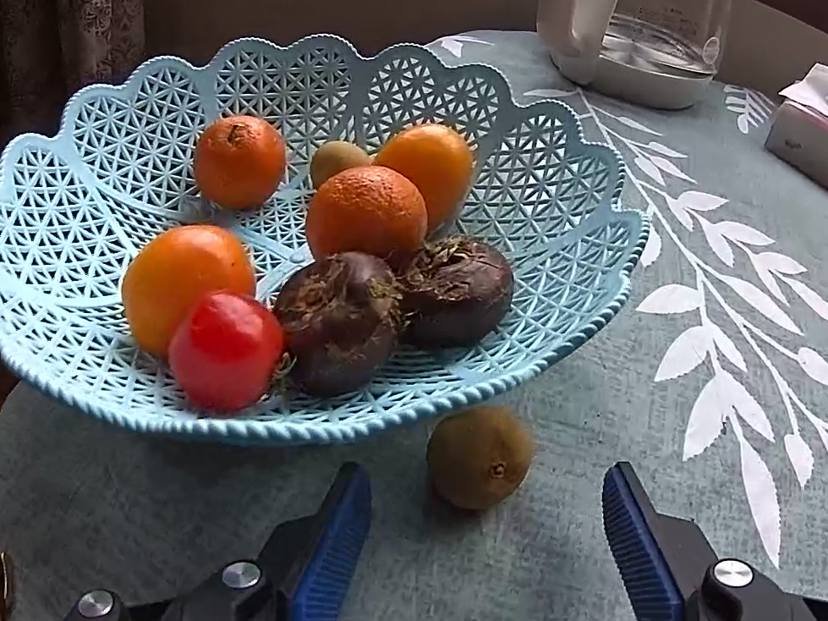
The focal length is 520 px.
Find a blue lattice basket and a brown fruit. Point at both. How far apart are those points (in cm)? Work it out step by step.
Blue lattice basket: pixel (76, 200), depth ≈ 14.3 cm
Brown fruit: pixel (480, 452), depth ≈ 12.4 cm
Difference in the image plane ≈ 16.8 cm
Depth difference = 14.3 - 12.4 = 1.9 cm
Distance = √(difference in the image plane² + depth difference²) = √(16.8² + 1.9²) = 16.9 cm
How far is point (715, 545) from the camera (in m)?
0.139
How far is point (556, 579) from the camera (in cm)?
12.5
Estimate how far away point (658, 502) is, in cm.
14.7
